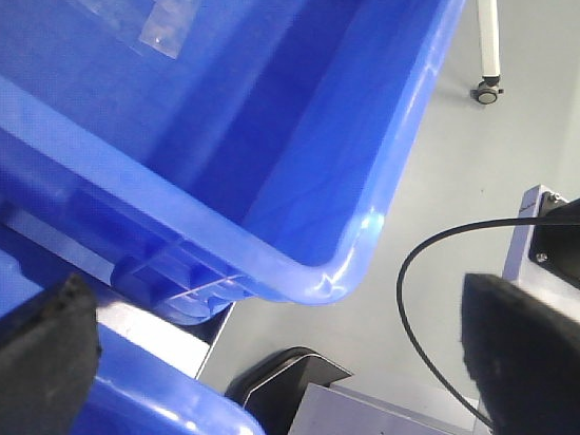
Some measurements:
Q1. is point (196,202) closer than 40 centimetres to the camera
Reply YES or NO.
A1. YES

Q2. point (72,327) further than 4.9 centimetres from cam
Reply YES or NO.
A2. YES

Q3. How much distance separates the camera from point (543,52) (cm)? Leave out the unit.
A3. 127.4

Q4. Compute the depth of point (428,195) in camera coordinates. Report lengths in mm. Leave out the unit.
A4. 1080

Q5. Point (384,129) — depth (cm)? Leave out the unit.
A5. 23.9

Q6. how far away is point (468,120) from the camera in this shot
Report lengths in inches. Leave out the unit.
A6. 45.5

